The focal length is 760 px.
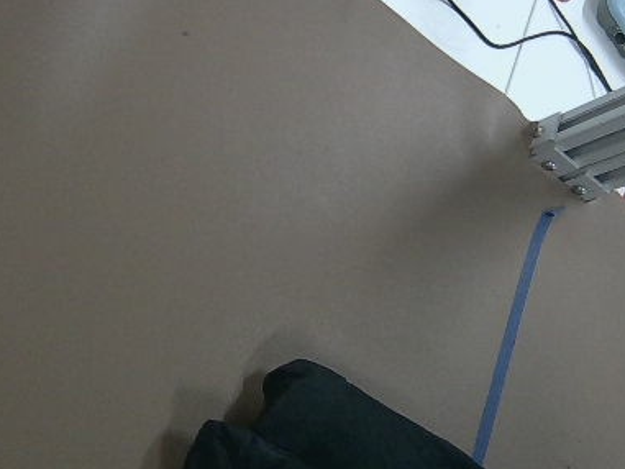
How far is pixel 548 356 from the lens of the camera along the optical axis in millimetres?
516

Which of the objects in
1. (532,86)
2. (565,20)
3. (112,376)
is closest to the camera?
(112,376)

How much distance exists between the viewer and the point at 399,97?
0.50 m

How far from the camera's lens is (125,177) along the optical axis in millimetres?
389

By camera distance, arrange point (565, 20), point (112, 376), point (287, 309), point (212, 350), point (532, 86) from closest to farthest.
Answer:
1. point (112, 376)
2. point (212, 350)
3. point (287, 309)
4. point (532, 86)
5. point (565, 20)

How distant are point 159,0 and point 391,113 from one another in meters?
0.16

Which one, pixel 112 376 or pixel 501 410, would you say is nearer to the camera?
pixel 112 376

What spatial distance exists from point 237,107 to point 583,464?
0.33 m

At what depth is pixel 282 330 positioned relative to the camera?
418mm

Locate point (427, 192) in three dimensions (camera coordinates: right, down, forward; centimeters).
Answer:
(7.4, -2.7, 49.3)

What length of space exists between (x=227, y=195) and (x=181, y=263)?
4.8 centimetres

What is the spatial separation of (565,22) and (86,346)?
0.62 metres

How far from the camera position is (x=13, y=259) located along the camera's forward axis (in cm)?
35.2

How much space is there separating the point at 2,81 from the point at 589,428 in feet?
1.39

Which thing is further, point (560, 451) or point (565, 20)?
point (565, 20)

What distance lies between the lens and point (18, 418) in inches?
13.34

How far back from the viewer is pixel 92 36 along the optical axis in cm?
39.7

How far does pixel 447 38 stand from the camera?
68.9 cm

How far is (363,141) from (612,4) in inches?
18.45

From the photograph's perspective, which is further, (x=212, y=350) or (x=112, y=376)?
(x=212, y=350)

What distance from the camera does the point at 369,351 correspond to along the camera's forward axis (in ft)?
1.46

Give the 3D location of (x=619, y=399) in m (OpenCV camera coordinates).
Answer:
(0.216, 0.116, 0.543)

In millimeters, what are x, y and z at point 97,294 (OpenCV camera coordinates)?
(-104, 29, 369)
